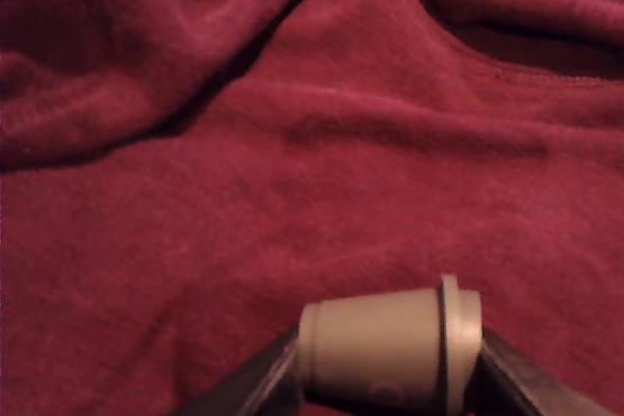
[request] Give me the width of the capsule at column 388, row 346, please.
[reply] 26mm
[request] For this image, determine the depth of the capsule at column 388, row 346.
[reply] 113mm
